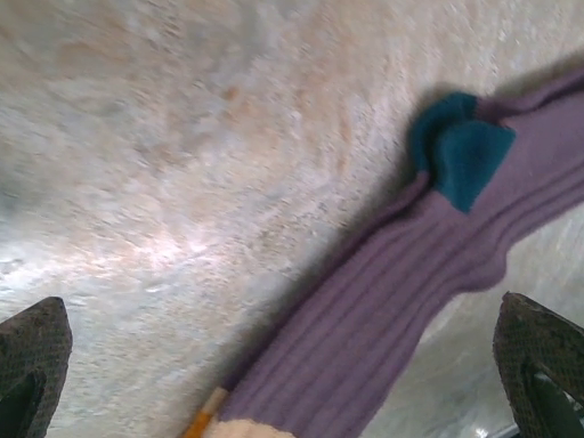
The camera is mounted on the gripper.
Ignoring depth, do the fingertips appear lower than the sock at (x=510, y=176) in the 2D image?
yes
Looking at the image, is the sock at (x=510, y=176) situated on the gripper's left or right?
right
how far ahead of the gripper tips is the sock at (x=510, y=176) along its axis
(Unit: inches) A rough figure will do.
5
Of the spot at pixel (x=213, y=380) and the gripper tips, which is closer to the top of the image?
the gripper tips
